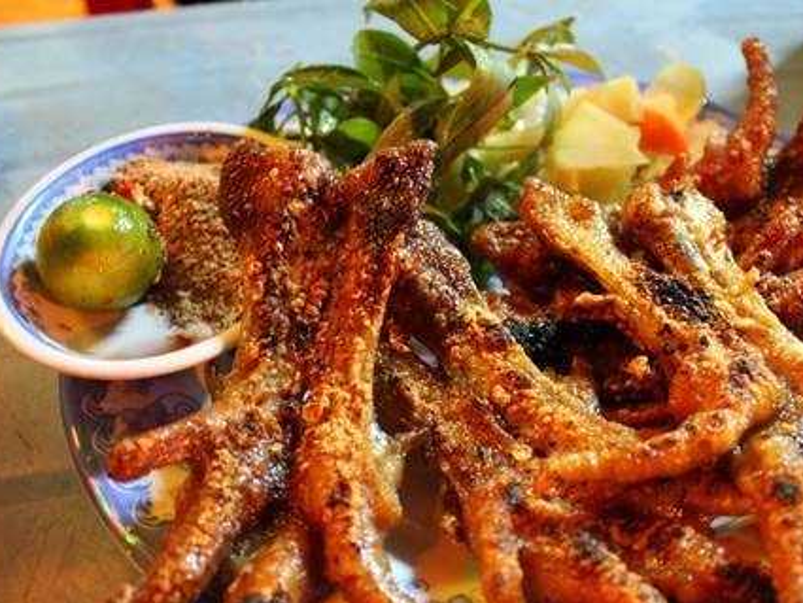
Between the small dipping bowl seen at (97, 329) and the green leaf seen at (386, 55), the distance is 14.6 centimetres.
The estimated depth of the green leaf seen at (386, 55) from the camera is 47.8 centimetres.
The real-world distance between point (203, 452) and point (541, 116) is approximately 19.5 centimetres.
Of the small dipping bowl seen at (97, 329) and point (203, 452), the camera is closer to point (203, 452).
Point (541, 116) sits 48.2 centimetres from the camera.
